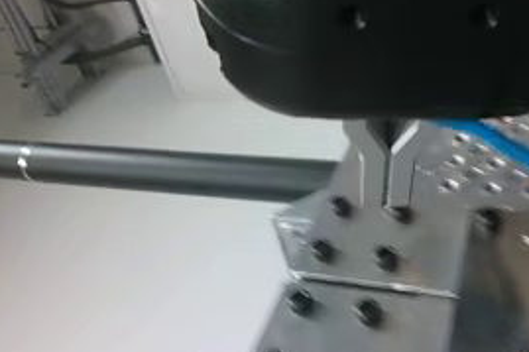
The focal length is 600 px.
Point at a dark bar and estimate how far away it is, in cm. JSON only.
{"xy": [240, 177], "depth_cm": 38.4}
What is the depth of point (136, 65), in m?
2.104
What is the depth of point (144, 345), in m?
1.101
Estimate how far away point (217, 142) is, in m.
1.623
